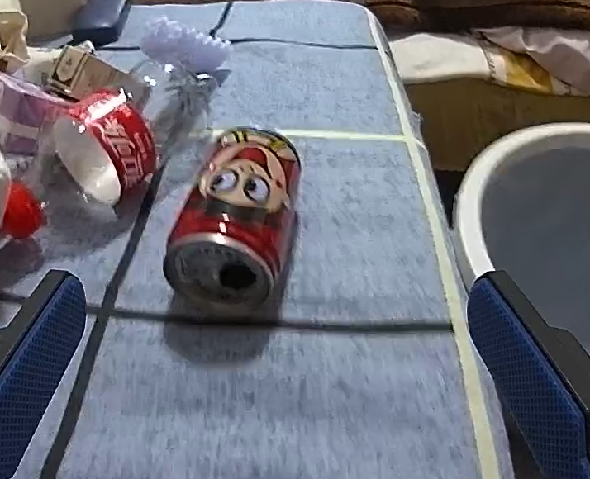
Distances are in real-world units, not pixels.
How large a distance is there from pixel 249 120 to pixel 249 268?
16.2 cm

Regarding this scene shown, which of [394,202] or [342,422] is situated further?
[394,202]

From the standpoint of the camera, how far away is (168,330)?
0.215 meters

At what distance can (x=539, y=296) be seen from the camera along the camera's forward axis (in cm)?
35.8

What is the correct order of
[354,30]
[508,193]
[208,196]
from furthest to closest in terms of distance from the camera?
[354,30] → [508,193] → [208,196]

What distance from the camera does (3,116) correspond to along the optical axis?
0.814 feet

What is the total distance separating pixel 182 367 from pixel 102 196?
0.122 meters

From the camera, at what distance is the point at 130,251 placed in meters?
0.252

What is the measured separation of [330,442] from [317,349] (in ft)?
0.141

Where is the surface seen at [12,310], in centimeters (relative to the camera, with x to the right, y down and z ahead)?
(-13.3, 4.0, 21.7)

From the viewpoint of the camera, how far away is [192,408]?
0.189m

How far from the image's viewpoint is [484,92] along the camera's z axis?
26.33 inches

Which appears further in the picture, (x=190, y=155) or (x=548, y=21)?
(x=548, y=21)

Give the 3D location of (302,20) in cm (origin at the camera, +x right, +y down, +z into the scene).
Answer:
(0.9, -22.5, 49.1)

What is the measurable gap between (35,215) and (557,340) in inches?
9.22

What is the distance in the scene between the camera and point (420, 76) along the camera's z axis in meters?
0.667

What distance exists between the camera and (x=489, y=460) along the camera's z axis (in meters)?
0.169

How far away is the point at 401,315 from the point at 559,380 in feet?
0.474

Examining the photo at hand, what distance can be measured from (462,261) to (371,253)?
0.045m

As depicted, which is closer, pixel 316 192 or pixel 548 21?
pixel 316 192

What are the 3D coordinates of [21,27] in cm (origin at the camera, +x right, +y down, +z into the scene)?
(-17.6, -12.9, 27.1)

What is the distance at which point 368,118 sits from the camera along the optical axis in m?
0.342

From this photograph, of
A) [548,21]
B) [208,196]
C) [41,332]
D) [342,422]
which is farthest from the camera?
[548,21]
